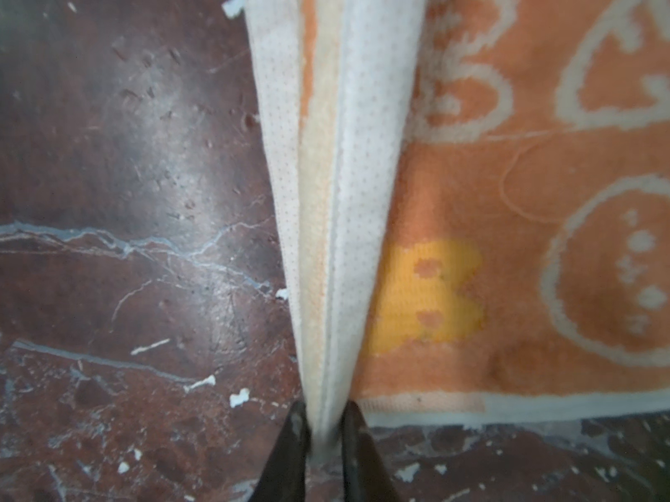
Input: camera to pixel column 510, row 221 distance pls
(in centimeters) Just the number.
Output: 8.5
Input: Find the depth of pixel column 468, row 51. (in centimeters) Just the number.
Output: 7.6
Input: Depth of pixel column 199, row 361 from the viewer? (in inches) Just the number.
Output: 3.8
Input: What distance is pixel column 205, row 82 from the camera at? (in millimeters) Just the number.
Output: 83
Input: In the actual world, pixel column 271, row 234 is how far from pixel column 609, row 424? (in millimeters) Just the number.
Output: 132
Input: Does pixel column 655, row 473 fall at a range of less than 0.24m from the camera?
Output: yes
